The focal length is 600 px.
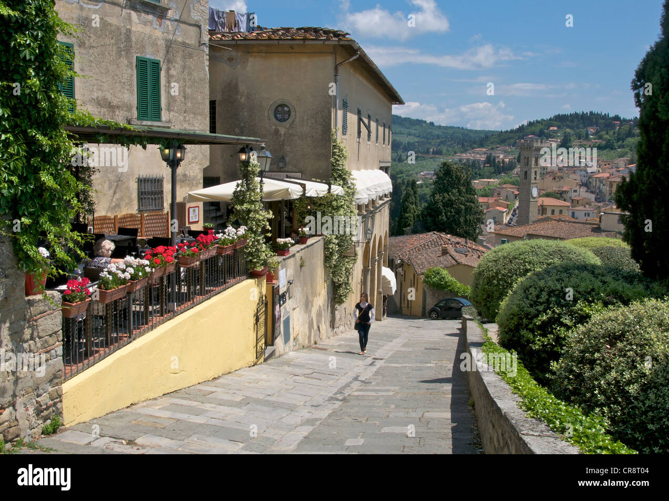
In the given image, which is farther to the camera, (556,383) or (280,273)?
(280,273)

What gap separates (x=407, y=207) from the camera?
66.5 metres

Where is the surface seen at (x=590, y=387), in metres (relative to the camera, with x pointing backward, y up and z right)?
(-6.64, -1.53, 2.85)

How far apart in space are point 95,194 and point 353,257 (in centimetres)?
947

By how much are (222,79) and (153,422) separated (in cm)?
1435

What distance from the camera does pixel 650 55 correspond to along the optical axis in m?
10.3

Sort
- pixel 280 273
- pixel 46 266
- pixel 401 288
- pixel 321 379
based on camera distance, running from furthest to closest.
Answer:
pixel 401 288, pixel 280 273, pixel 321 379, pixel 46 266

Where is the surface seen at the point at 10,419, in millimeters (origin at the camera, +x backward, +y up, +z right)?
(-5603, -1590, -3051)

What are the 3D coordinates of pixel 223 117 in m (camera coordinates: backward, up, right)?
(-19.15, 4.28, -3.57)

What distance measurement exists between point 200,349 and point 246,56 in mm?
12038

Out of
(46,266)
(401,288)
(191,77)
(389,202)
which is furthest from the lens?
(401,288)

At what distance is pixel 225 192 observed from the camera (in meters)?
13.7

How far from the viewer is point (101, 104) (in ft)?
43.9

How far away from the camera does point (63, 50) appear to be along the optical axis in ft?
20.4

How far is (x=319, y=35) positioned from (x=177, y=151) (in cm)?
882

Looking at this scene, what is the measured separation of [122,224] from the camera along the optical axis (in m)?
13.8

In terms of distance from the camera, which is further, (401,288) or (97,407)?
(401,288)

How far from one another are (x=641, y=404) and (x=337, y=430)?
3.54 meters

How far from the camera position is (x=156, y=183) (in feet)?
49.4

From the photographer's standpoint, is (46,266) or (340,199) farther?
(340,199)

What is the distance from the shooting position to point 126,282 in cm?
769

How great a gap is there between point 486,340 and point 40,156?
7527 mm

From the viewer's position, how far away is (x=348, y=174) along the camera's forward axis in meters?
19.2
